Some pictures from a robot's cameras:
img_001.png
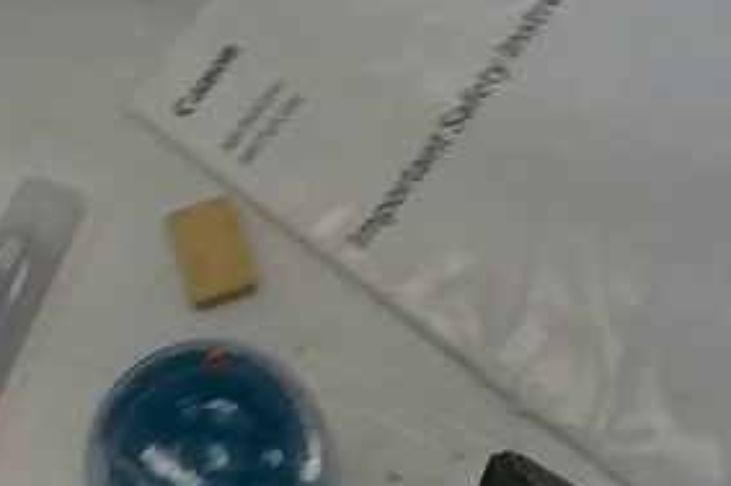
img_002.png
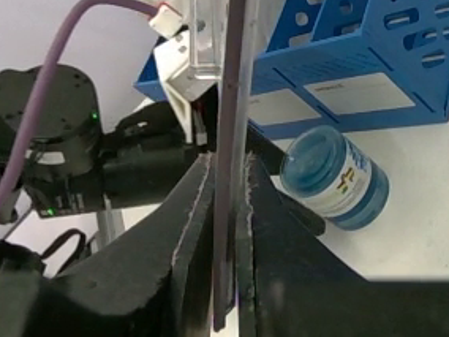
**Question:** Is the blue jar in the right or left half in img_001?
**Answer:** Left

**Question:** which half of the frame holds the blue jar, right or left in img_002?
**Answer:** Right

